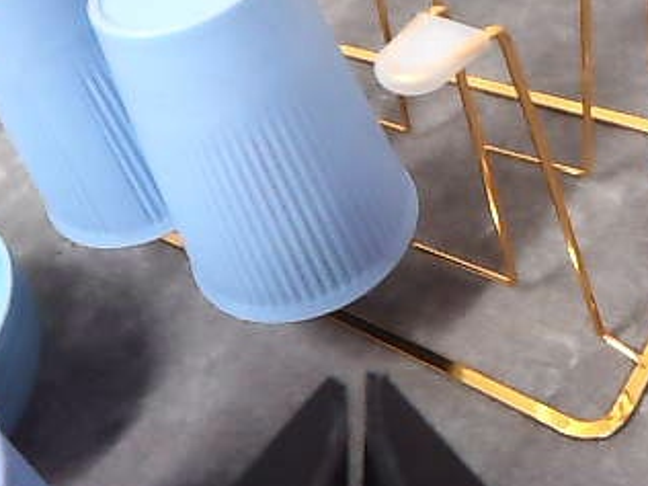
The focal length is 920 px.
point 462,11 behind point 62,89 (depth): 13.7 centimetres
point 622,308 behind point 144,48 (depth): 7.2 centimetres
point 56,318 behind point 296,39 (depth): 14.7 centimetres
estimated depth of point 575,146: 36.0 centimetres
